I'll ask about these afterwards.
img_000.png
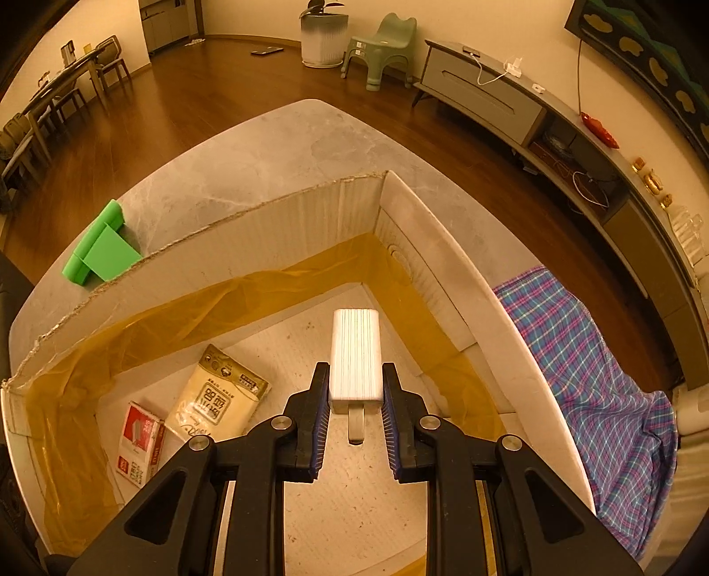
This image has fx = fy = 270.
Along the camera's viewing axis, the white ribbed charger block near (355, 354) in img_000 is 110 millimetres out.
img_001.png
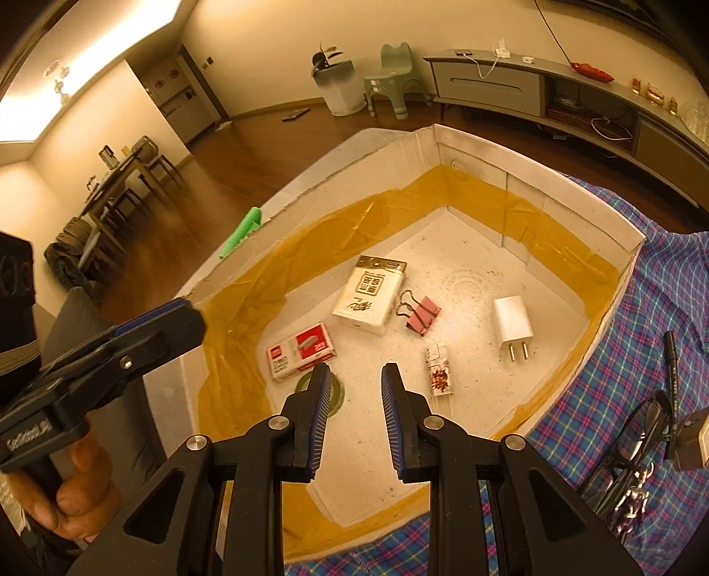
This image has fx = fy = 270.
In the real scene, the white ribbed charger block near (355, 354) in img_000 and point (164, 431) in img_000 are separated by 184 millimetres, point to point.
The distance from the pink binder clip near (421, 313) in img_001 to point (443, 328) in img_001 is 26 millimetres.
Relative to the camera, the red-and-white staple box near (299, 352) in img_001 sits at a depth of 267 millimetres.
